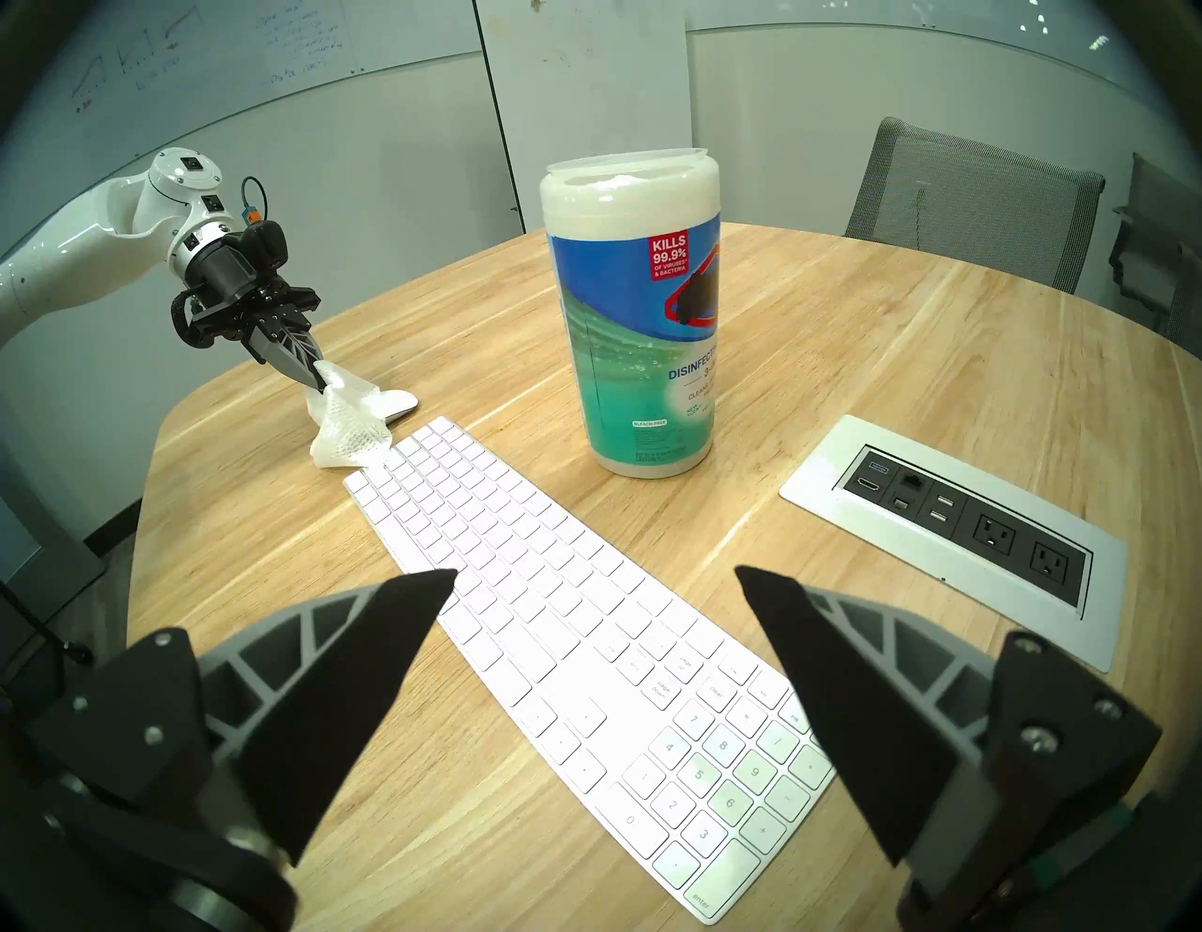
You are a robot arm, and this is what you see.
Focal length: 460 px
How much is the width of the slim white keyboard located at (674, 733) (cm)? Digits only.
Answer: 11.3
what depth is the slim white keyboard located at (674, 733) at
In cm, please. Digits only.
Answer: 21.7
